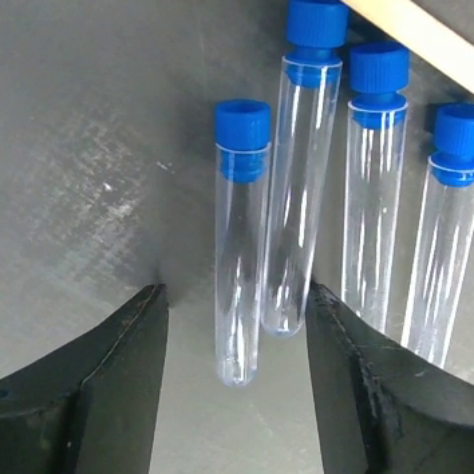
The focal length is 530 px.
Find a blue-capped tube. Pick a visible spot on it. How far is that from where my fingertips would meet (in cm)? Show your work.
Where the fingertips would meet: pixel (233, 298), depth ≈ 14.9 cm
Blue-capped tube: pixel (462, 123), depth ≈ 11.4 cm
Ahead = object depth - fingertip depth = 11.4 - 14.9 = -3.5 cm
Right of the fingertips ≈ 5.0 cm
Down from the fingertips ≈ -4.3 cm
Distance = √(ahead² + right² + down²) = √((-3.5)² + 5.0² + (-4.3)²) = 7.5 cm
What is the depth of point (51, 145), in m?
0.131
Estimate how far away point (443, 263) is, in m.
0.142
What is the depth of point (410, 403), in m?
0.066
